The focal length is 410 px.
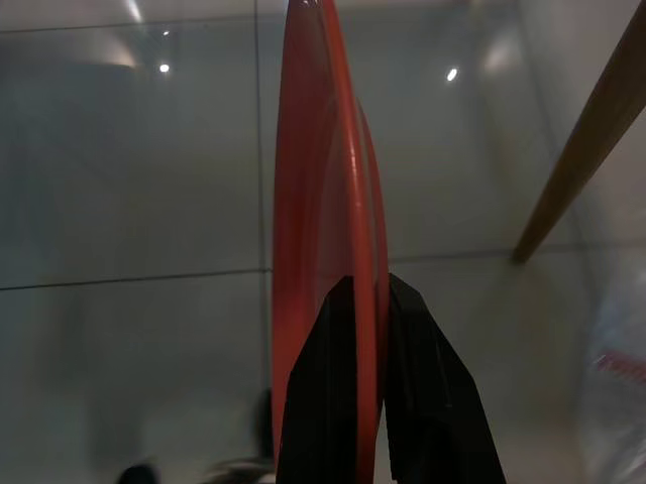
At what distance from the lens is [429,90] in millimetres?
828

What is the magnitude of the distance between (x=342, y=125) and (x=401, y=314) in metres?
0.04

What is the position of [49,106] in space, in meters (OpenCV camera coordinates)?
(-0.590, -0.291, 0.878)

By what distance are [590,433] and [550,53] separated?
28.51 inches

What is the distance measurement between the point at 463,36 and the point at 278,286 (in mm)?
848

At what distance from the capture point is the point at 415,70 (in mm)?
840

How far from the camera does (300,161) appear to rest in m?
0.19

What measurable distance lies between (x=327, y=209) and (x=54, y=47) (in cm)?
105.7

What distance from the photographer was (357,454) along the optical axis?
6.4cm

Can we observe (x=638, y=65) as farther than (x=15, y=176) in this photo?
No

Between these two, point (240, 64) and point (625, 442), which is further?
point (240, 64)

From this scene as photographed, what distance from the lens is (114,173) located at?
0.82 m

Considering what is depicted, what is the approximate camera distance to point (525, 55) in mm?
842

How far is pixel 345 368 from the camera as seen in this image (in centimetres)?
7.0

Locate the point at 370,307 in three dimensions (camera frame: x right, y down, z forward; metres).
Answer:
(0.009, 0.012, 0.070)

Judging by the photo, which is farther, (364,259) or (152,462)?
(152,462)

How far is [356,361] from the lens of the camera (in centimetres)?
7.0

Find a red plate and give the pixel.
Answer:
(323, 202)
